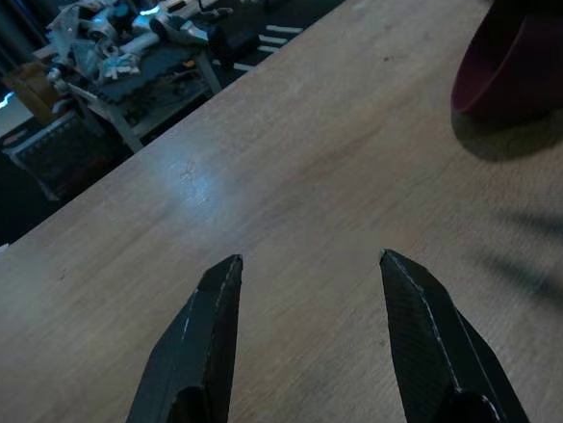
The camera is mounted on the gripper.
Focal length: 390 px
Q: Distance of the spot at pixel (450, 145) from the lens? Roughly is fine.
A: Its depth is about 10 inches.
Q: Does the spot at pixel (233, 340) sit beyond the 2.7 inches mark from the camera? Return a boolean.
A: True
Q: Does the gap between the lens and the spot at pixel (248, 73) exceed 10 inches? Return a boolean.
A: True
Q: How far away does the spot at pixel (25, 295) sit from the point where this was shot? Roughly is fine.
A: 12 inches from the camera.
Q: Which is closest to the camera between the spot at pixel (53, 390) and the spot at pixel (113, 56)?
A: It's the spot at pixel (53, 390).
